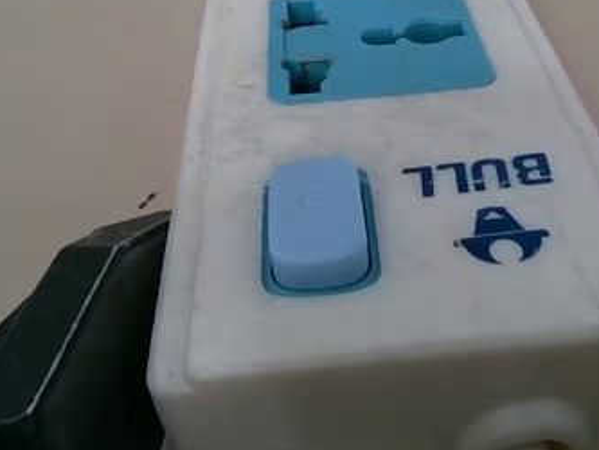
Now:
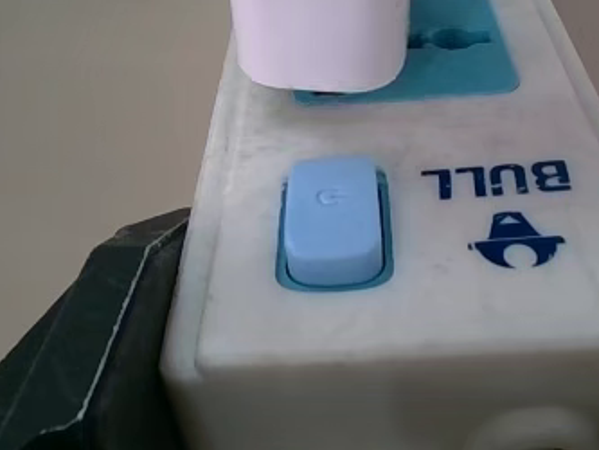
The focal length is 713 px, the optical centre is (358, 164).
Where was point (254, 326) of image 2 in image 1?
moved
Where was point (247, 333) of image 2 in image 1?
moved
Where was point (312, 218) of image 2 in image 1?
moved
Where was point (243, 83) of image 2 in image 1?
moved
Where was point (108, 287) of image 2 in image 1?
on the gripper
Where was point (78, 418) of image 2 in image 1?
on the gripper
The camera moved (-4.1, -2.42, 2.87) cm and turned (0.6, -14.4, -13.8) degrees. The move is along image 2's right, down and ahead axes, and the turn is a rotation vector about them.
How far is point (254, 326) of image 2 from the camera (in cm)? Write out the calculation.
Match in image 1: it moved, so can't triangulate
Estimated depth ≈ 7.0 cm
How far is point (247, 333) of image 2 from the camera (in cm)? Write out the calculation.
Match in image 1: it moved, so can't triangulate
Estimated depth ≈ 6.9 cm
